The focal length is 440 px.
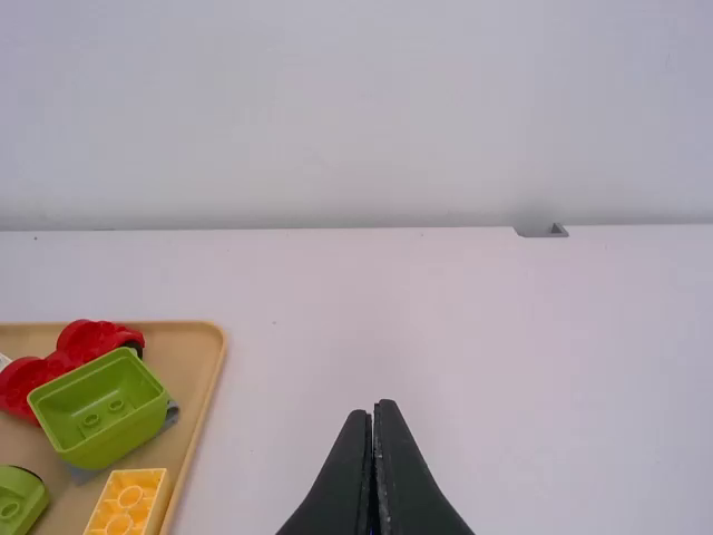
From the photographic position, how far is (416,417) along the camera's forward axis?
321 millimetres

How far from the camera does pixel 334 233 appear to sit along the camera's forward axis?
1.813 feet

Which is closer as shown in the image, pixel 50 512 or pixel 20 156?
pixel 50 512

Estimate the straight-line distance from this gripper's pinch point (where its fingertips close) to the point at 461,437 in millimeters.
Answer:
237

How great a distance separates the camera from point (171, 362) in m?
0.36

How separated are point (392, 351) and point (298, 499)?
0.15 metres

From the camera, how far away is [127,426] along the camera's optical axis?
0.893 feet

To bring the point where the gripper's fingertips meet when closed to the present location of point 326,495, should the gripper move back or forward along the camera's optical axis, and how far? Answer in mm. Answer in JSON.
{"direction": "back", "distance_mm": 37}

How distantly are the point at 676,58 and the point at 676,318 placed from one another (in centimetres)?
30.3

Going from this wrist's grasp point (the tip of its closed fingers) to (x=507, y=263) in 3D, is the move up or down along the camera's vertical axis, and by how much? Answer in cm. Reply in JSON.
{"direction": "up", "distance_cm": 4.4}

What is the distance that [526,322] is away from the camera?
0.41m

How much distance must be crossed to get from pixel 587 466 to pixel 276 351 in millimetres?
250

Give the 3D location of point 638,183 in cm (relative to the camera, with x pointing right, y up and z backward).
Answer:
(36.5, 11.8, -57.7)

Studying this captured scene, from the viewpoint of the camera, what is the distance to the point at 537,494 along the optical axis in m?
0.27

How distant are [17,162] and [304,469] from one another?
20.78 inches

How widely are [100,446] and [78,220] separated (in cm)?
41.9

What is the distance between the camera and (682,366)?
36.5 centimetres

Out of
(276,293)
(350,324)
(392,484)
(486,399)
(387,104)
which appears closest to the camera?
(392,484)

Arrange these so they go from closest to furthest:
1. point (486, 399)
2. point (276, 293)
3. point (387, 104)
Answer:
point (486, 399)
point (276, 293)
point (387, 104)

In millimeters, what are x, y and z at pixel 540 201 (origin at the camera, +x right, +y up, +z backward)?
(237, 96, -587)

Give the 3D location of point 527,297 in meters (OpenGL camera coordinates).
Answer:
(0.165, -0.026, -0.445)

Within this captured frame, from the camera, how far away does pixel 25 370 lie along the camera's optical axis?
12.29 inches

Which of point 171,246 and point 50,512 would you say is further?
point 171,246

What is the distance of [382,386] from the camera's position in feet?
1.14

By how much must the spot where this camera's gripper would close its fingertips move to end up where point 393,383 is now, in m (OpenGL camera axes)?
(0.022, -0.055, -0.253)

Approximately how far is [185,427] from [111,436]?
0.162 feet
